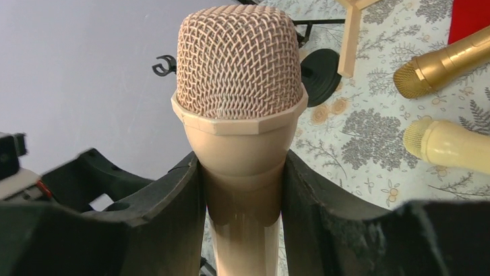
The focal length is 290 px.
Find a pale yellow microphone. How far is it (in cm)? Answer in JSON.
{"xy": [239, 100], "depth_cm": 9.0}
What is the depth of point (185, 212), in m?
0.089
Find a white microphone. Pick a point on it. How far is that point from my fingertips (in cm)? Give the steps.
Where the fingertips would meet: at (243, 153), depth ≈ 14.9 cm
White microphone: at (439, 141), depth ≈ 28.2 cm
Forward = object depth - fingertip depth = 28.2 - 14.9 = 13.3 cm
Right of the fingertips ≈ 19.1 cm
Down from the fingertips ≈ 0.5 cm
Straight-line distance = √(forward² + right² + down²) = √(13.3² + 19.1² + 0.5²) = 23.3 cm
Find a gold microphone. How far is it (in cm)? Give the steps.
Location: (434, 68)
Opposite edges: (458, 40), (471, 69)
Span in the image = √((471 - 458)² + (69 - 40)²) = 32 px
Physical span ≈ 3.4 cm
Distance from the camera = focal length × physical span / span in the image = 290 × 3.4 / 32 = 30.8 cm
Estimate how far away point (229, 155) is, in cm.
9.8
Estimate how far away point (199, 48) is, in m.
0.089
